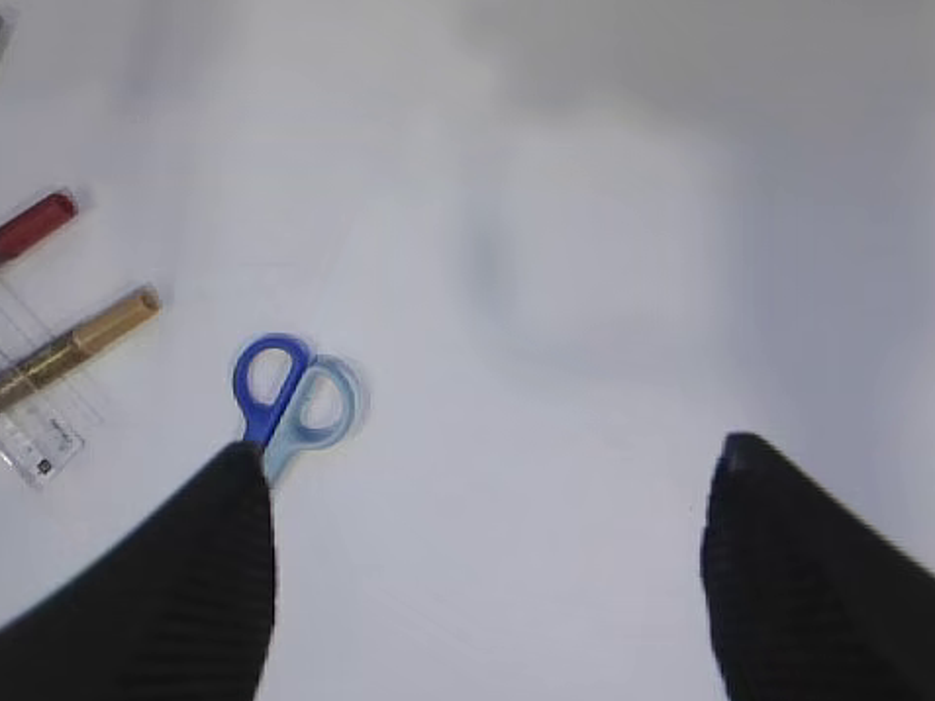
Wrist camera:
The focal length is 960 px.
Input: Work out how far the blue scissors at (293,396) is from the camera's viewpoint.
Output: 0.380 m.
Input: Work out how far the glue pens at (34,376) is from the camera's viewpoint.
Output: 0.396 m.
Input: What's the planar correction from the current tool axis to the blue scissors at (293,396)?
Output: Left by 0.071 m, then down by 0.132 m.
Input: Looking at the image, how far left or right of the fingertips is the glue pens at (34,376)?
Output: Left by 0.179 m.
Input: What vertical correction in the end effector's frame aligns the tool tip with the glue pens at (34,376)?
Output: Down by 0.133 m.
